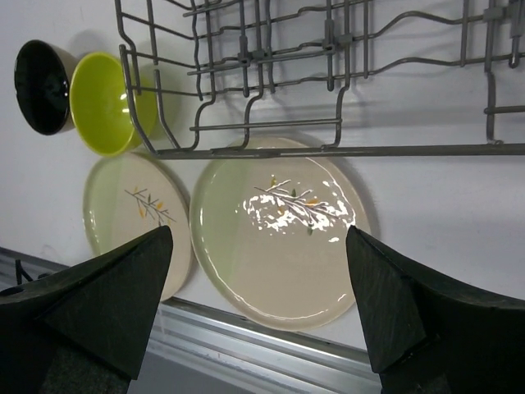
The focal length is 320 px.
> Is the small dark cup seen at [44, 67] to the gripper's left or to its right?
Left
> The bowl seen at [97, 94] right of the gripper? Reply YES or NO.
NO
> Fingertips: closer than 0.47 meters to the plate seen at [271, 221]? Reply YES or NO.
YES
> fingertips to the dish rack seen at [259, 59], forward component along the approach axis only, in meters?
Approximately 0.219 meters
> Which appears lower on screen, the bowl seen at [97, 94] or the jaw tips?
The jaw tips
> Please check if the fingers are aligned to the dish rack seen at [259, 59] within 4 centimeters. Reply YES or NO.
YES
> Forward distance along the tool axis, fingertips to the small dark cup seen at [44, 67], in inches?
Approximately 12.5 inches
